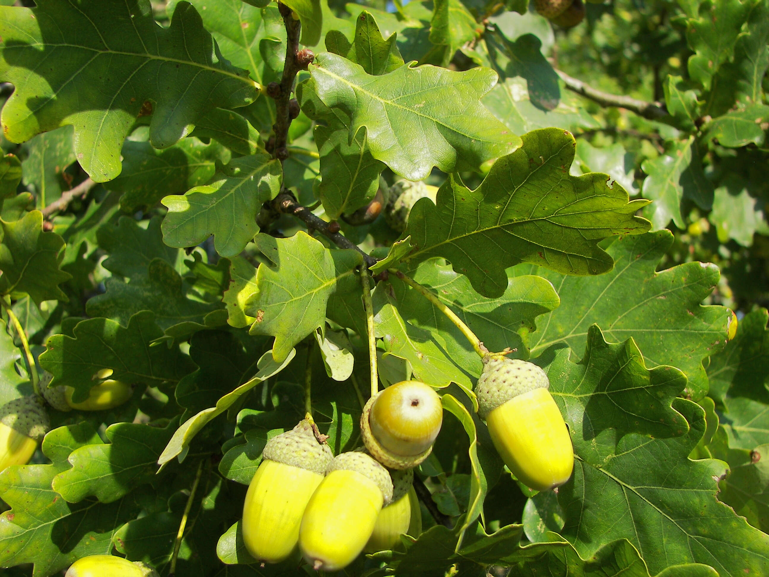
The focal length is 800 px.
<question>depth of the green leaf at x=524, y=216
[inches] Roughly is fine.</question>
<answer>about 7 in</answer>
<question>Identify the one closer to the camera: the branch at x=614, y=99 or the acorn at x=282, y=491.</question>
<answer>the acorn</answer>
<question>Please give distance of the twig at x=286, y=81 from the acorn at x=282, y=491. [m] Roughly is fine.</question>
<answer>about 0.10 m</answer>
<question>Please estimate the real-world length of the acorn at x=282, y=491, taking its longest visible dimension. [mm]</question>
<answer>about 33 mm</answer>
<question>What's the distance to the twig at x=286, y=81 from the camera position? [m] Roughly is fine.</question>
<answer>about 0.20 m</answer>
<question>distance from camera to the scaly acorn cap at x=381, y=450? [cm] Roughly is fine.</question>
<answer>about 17 cm</answer>
